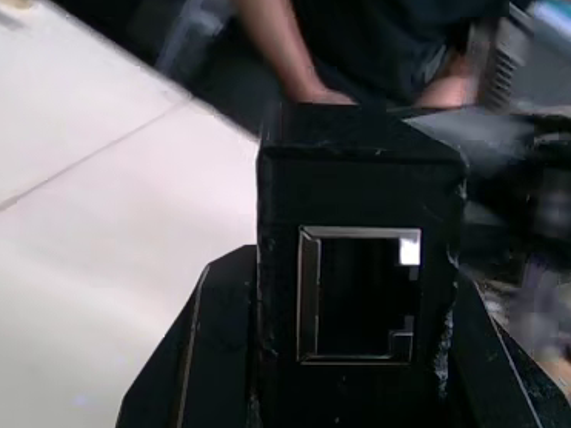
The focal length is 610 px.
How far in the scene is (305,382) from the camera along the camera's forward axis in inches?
2.64

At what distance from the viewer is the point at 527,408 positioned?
6.5 centimetres

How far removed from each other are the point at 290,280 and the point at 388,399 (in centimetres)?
1.7

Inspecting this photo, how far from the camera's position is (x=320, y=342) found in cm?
6.7

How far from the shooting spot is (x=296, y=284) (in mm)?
67

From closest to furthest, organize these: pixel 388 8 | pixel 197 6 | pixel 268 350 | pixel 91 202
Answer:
pixel 268 350 → pixel 91 202 → pixel 388 8 → pixel 197 6

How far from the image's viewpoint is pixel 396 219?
6.8 centimetres

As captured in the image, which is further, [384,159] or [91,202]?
[91,202]

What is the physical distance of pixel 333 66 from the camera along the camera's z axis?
1000 mm

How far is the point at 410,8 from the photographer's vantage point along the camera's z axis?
0.965 m

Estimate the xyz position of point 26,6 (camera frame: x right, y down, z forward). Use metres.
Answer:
(-0.269, -0.216, 0.619)

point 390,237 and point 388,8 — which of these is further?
point 388,8

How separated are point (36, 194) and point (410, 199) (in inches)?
13.00

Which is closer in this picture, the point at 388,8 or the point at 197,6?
the point at 388,8

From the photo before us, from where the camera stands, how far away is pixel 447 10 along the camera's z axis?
3.257 feet

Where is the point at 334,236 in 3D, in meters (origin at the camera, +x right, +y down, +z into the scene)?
(0.005, 0.002, 0.067)

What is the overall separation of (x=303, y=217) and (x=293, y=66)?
2.803 feet

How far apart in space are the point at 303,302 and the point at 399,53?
98.9cm

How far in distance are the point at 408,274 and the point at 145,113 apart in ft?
1.760

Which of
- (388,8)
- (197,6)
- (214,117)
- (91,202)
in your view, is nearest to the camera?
(91,202)

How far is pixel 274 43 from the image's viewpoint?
0.891 metres

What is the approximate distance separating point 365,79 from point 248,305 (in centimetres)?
97.1

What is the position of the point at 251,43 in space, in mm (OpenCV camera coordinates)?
(-51, -253, 899)
